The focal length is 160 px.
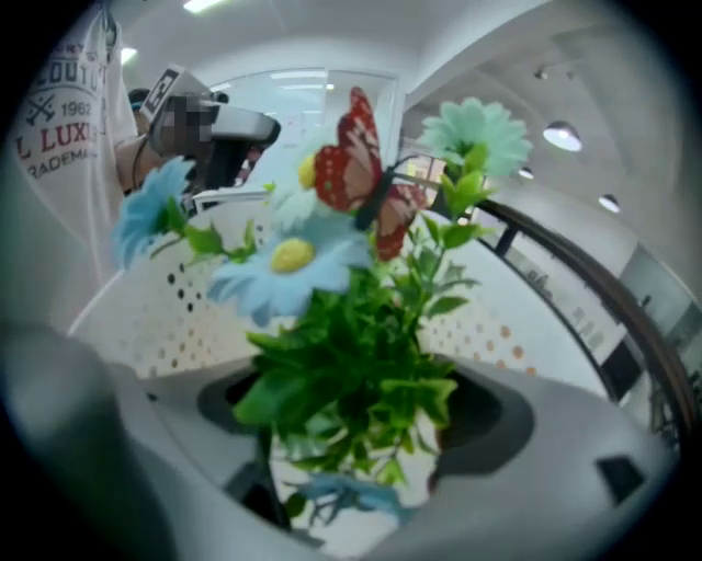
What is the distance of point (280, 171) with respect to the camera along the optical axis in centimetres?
184.3
